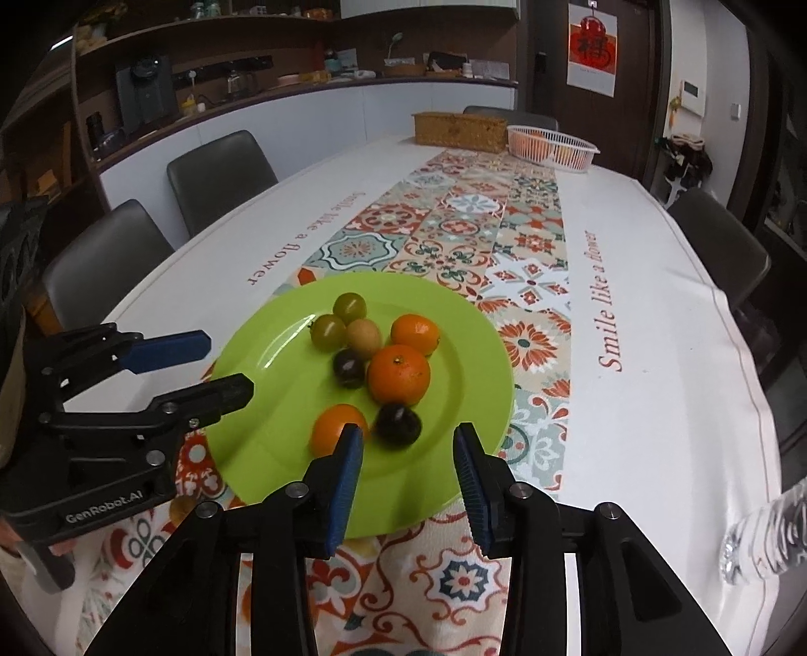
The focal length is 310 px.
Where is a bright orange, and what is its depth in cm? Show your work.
Position in the image: (399, 374)
Opposite edges: (367, 375), (430, 375)
Apparent size = 430 - 367 = 63 px
True size ≈ 3.9 cm
Distance from the camera = focal length * true size / apparent size = 310 * 3.9 / 63 = 19.2 cm
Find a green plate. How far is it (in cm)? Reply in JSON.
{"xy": [258, 445], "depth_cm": 17.8}
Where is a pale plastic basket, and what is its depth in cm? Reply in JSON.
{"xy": [542, 147], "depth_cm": 60.4}
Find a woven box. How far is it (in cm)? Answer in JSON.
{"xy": [435, 128], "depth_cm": 71.0}
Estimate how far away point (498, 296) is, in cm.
28.4
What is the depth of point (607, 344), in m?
0.239
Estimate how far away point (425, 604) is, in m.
0.123
